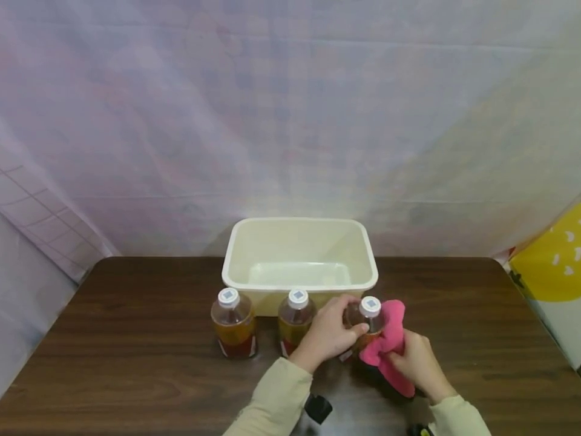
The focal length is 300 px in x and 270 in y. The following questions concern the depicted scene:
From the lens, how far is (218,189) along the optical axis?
0.574m

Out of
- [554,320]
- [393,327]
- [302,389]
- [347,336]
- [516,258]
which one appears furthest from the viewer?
[516,258]

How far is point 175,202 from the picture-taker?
1.950ft

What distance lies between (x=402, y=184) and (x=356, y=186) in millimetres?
85

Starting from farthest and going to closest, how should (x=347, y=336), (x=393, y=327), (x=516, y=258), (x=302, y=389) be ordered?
(x=516, y=258) → (x=393, y=327) → (x=347, y=336) → (x=302, y=389)

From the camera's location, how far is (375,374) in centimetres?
52.4

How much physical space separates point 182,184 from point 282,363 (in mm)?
372

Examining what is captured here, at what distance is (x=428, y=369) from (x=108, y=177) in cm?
60.3

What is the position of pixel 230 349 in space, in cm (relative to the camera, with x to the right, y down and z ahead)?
(-10.4, 25.7, 53.2)

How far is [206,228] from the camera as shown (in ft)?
2.214

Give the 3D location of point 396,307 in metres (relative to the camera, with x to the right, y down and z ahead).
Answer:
(0.168, 0.157, 0.456)

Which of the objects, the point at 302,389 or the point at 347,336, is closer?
the point at 302,389

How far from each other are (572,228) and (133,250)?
37.33 inches

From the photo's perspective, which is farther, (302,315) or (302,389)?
(302,315)

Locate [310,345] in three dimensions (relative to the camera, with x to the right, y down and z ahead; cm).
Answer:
(2.7, 18.9, 39.5)

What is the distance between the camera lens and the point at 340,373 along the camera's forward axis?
527mm

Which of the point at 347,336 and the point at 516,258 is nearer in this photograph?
the point at 347,336

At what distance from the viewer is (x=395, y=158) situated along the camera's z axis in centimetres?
48.2

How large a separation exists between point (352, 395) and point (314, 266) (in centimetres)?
29.7

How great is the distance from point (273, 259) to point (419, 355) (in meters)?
0.378

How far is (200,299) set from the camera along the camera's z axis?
652 mm

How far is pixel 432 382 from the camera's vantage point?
0.390 m

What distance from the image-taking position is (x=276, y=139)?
1.548 ft
